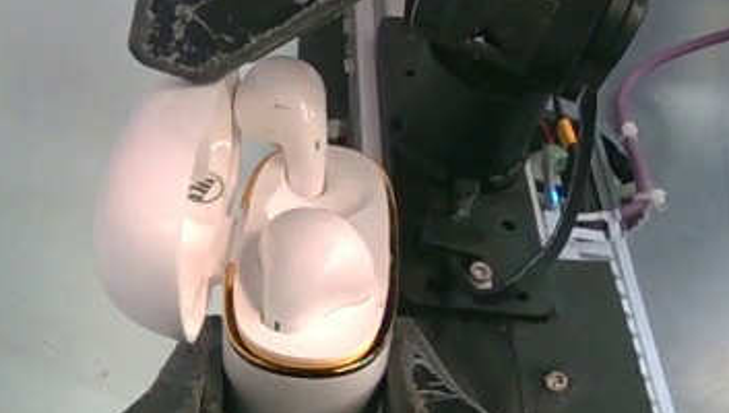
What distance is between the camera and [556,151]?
0.454 metres

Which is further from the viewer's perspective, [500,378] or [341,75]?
[341,75]

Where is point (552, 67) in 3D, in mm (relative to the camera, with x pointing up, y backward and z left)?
(53, -344, -71)

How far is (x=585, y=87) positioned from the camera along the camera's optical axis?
1.179 ft

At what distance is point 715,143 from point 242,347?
17.81 inches

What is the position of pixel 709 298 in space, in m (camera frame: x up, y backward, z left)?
(-0.043, -0.422, -0.162)

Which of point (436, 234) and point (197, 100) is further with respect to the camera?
point (436, 234)

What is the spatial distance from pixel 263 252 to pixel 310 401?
0.019 m

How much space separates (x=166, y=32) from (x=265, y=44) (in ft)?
0.043

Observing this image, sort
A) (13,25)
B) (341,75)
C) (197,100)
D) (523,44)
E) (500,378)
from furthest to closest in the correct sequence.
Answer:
(341,75) → (13,25) → (500,378) → (523,44) → (197,100)

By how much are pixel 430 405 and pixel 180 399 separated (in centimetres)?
2.9

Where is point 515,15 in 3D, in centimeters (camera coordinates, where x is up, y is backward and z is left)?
(7.1, -33.7, -5.6)

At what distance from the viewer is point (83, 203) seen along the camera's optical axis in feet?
1.255

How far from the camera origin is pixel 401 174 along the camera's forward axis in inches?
16.41

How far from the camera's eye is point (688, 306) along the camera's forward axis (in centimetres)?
41.5

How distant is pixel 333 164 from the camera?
13.0 centimetres

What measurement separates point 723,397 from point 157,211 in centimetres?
34.4

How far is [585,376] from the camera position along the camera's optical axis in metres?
0.372

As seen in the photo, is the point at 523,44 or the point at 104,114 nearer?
the point at 523,44

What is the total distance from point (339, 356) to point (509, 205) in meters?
0.322

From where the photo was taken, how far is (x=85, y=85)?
0.431m

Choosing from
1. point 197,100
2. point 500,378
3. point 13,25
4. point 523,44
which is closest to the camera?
point 197,100

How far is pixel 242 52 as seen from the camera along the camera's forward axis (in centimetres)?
11.7
